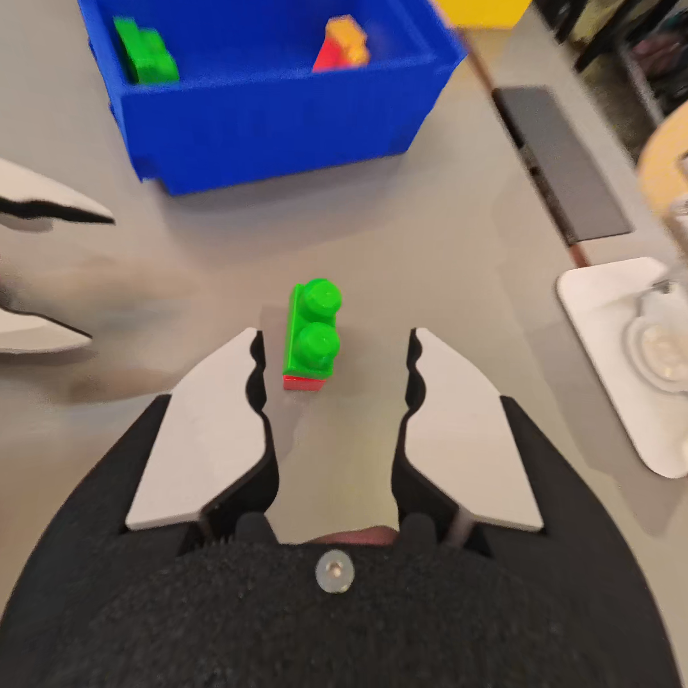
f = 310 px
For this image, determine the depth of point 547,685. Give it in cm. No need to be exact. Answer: 4 cm
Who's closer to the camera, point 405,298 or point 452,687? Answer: point 452,687
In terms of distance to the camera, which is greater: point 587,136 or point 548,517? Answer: point 587,136
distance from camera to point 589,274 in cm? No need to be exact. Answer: 37 cm
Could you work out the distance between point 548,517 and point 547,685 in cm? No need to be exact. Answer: 3 cm
